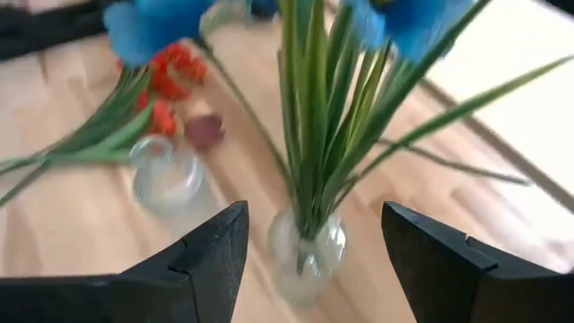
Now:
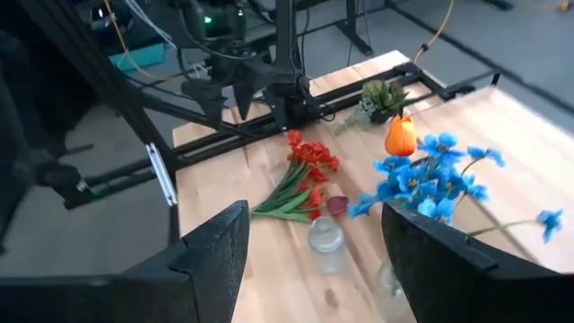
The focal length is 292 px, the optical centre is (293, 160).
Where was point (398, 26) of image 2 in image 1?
out of view
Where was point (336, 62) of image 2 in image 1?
out of view
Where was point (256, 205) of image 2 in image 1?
[55, 142]
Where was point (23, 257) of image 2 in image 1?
out of view
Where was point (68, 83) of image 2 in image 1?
out of view
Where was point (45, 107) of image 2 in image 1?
out of view
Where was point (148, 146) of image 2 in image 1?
out of view
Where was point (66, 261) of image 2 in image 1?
out of view
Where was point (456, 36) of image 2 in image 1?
out of view
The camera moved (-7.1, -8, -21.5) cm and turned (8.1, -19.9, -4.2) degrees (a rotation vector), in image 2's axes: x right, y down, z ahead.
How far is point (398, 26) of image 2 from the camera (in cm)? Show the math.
In image 1: out of view, so can't triangulate
Estimated depth ≈ 281.5 cm
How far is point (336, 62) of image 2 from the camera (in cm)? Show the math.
In image 1: out of view, so can't triangulate
Estimated depth ≈ 257.3 cm
